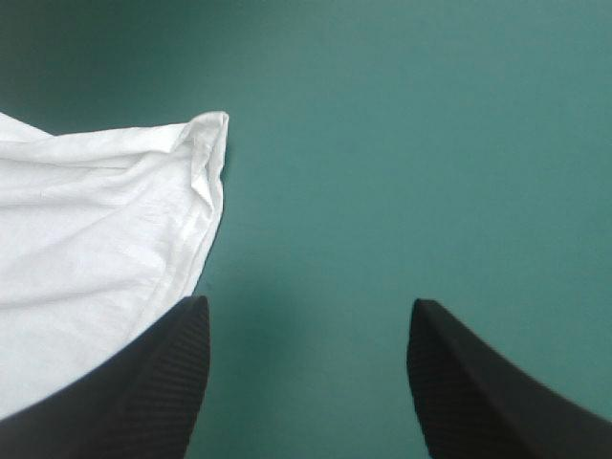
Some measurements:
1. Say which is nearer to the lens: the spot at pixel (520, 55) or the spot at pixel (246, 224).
Weighing the spot at pixel (520, 55) against the spot at pixel (246, 224) for camera distance, the nearer is the spot at pixel (246, 224).
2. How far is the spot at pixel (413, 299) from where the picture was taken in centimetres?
The depth of the spot at pixel (413, 299) is 34.6 cm.
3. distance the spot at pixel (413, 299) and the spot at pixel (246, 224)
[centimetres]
The straight-line distance between the spot at pixel (413, 299) and the spot at pixel (246, 224) is 13.4 cm.
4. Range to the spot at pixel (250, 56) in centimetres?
The camera sees the spot at pixel (250, 56) at a depth of 36.4 cm.
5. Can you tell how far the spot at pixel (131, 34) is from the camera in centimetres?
Seen from the camera, the spot at pixel (131, 34) lies at a depth of 35.4 cm.
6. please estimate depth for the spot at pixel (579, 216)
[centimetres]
The spot at pixel (579, 216) appears at a camera distance of 37.4 cm.
